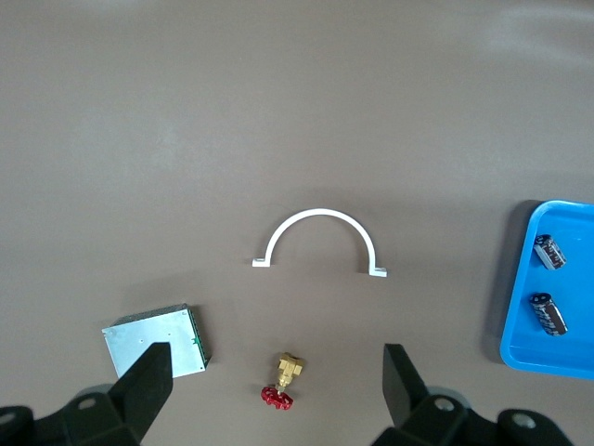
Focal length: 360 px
Q: What's the depth to the red handwheel at x=277, y=399 in cm? Leave out the unit.
A: 54.2
Q: Determine the distance from pixel x=438, y=32 to the red handwheel at x=277, y=399. [cm] Leave out the unit.
A: 58.6
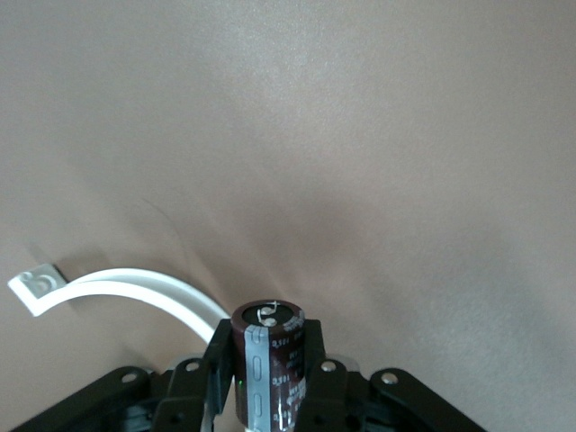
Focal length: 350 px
Q: What's the depth to pixel x=465, y=353 in cm? Leave out the unit.
A: 18.6
Q: Determine the distance from the dark brown capacitor at x=270, y=360 to pixel x=491, y=40. [cm] Leave out the unit.
A: 17.2
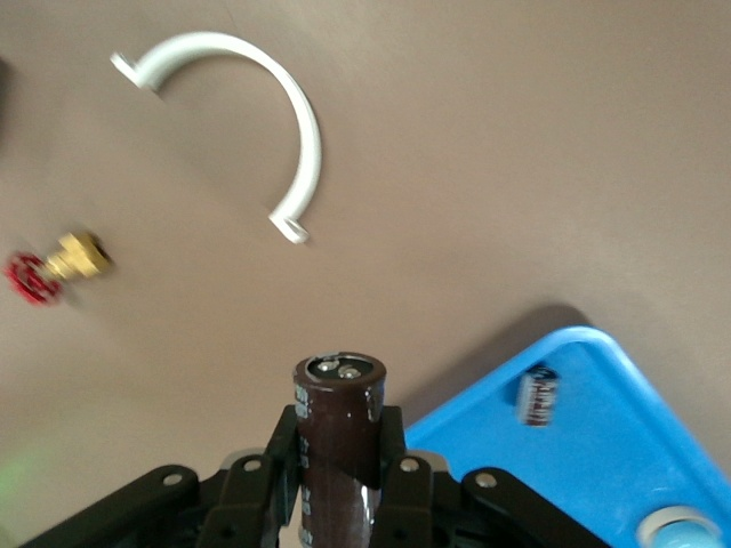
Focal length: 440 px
Q: What's the depth to pixel x=499, y=201 in cm? Leave out the unit.
A: 35.9
Q: Determine the distance from the dark brown capacitor at x=338, y=387 to pixel x=377, y=138. [cm] Leave out the unit.
A: 26.7
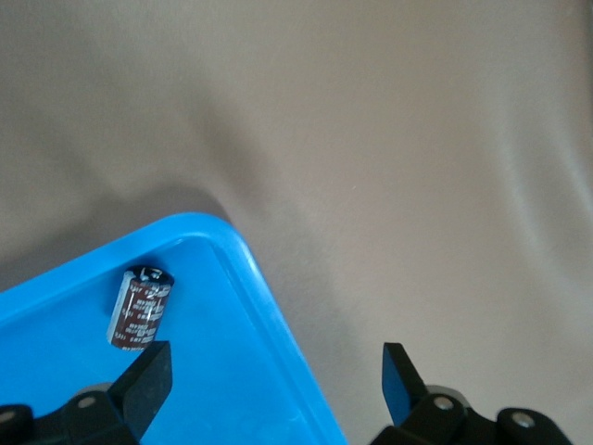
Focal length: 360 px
Q: What's the depth to the capacitor at x=140, y=308 in cm? Leave out the unit.
A: 21.1
Q: Determine the distance from pixel x=346, y=126 to the capacitor at x=140, y=308. [cm] Leave out the unit.
A: 17.5
